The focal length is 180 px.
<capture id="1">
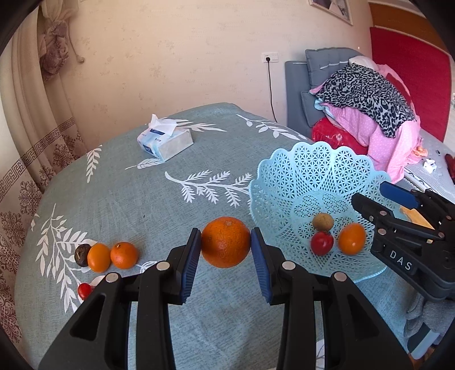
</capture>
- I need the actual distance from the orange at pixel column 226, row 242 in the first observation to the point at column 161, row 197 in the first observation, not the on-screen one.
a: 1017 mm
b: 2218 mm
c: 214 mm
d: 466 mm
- c
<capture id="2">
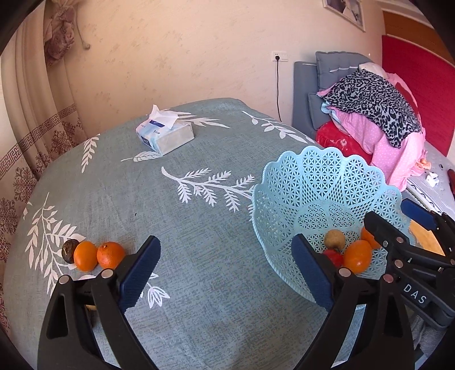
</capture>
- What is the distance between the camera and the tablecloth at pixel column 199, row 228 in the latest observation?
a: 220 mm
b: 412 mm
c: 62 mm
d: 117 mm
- a
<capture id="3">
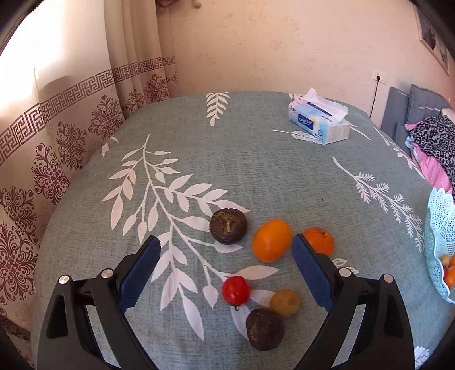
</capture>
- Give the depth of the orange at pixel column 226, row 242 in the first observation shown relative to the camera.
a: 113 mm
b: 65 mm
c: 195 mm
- a
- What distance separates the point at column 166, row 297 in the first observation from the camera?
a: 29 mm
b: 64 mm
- b
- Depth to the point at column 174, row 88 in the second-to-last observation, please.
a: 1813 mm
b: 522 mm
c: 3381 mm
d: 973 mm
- d
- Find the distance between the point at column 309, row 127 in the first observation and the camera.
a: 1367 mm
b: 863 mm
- a
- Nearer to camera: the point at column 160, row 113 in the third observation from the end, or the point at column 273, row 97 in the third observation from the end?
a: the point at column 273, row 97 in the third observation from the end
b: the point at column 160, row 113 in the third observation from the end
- b
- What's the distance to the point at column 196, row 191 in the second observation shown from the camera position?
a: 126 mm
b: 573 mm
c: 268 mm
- c
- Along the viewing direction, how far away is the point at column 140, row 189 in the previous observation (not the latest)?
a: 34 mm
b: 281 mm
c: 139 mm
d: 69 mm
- b
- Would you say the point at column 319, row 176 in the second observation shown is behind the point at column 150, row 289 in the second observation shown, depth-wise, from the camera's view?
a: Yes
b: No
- a
